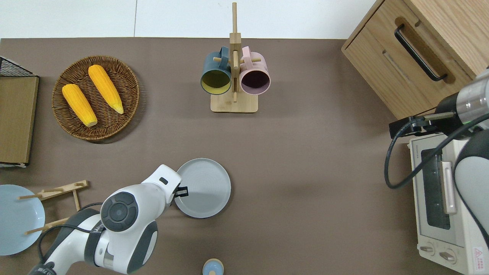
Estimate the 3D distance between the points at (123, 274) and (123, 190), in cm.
17.0
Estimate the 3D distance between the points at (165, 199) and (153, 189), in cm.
3.8
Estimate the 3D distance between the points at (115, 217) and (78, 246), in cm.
11.1
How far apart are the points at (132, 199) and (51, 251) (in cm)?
17.1
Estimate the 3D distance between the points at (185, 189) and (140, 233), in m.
0.24
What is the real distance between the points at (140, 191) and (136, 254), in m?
0.12
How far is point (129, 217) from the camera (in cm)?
48.1
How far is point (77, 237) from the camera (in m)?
0.51
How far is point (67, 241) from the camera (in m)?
0.50
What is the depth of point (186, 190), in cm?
74.9
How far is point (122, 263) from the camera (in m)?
0.51
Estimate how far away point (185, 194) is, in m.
0.75
